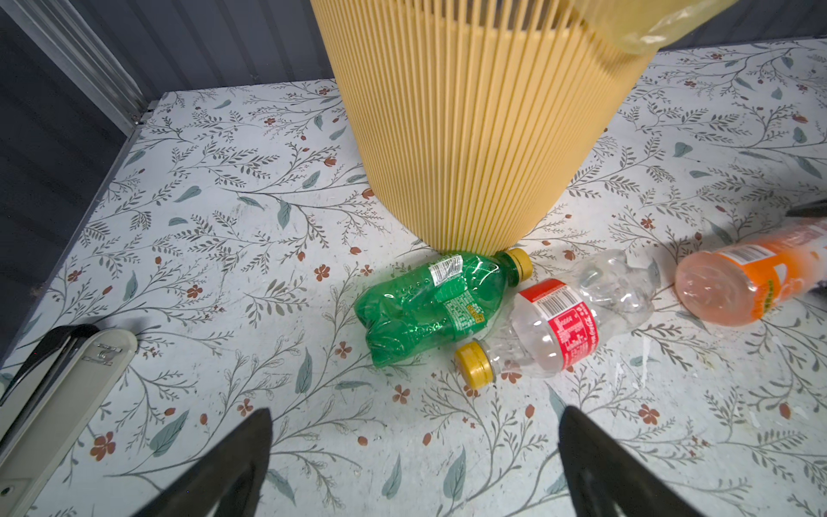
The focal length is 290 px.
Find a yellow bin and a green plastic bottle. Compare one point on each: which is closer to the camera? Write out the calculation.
Yellow bin: at (483, 88), depth ≈ 13.8 cm
Green plastic bottle: at (429, 307), depth ≈ 23.5 cm
Compare the depths: 13.8 < 23.5
Answer: yellow bin
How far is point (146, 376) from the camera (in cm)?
25.4
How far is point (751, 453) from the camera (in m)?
0.211
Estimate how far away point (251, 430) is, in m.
0.084
